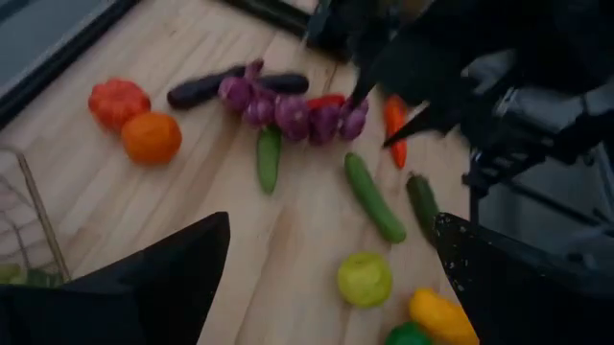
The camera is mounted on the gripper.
Which one is closer to the lens, the spot at (x=173, y=19) or the spot at (x=301, y=236), in this image? Reply in plain English.
Answer: The spot at (x=301, y=236).
Which one is closer to the lens, the spot at (x=153, y=136) or the spot at (x=447, y=148), in this image? Reply in plain English.
Answer: The spot at (x=153, y=136).
distance from the spot at (x=153, y=136) to the spot at (x=447, y=148)? Reply in plain English.
Answer: Around 0.558 m.
What's the range from the camera to the spot at (x=305, y=272)? Reply in plain English.
Answer: Somewhere near 0.445 m.
Along the viewing direction, how far away is the spot at (x=271, y=292)? Reply in plain English.
Answer: About 0.419 m.
